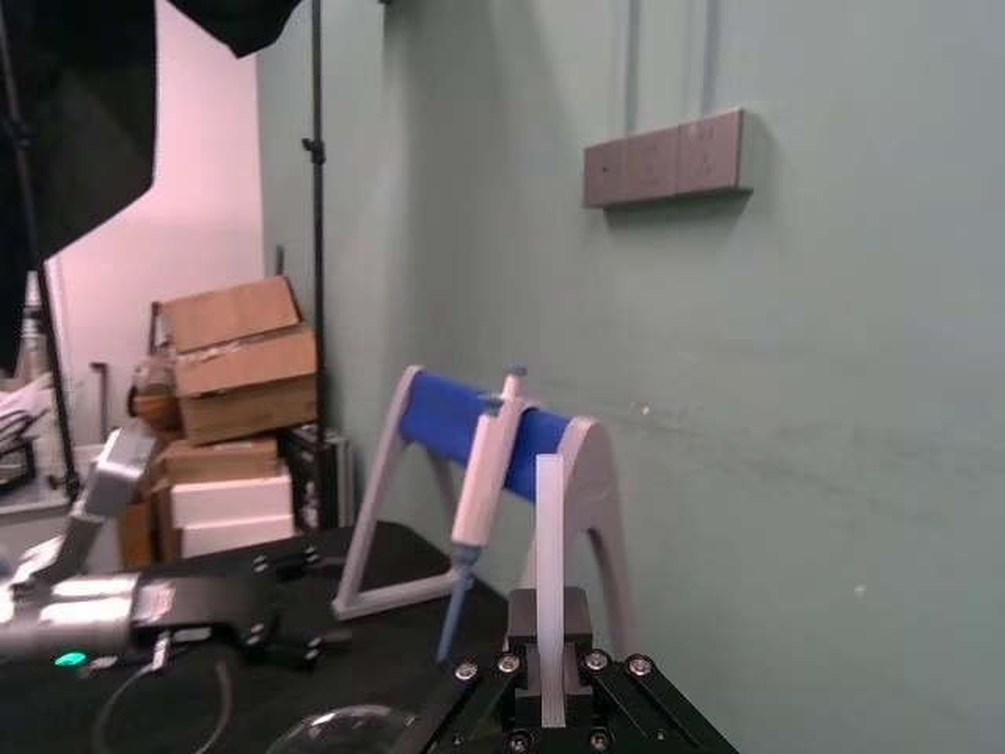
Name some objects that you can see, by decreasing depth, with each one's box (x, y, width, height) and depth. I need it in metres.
cardboard box: [162, 278, 155, 167], 1.788 m
cardboard box: [157, 437, 121, 47], 1.712 m
white box: [171, 471, 121, 58], 1.690 m
white box: [182, 514, 112, 44], 1.684 m
wall power socket: [583, 110, 171, 99], 0.733 m
white pipette: [437, 368, 89, 295], 0.482 m

